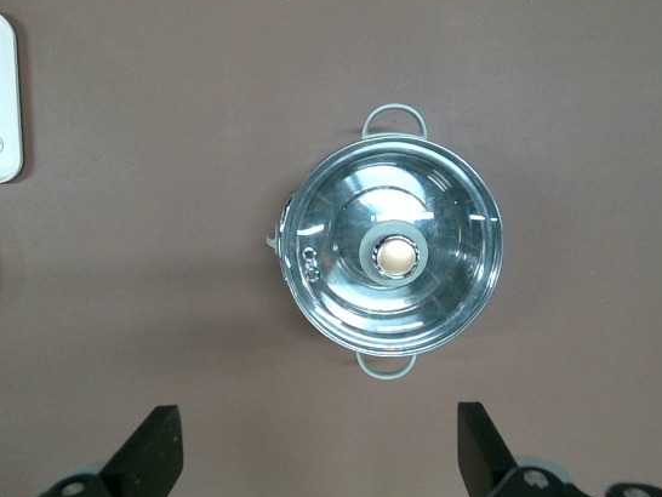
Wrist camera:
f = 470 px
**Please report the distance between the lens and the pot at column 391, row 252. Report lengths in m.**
0.461 metres.

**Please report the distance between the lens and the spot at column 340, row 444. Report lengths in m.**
0.684 metres.

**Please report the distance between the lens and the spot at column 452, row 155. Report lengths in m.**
0.500 metres.

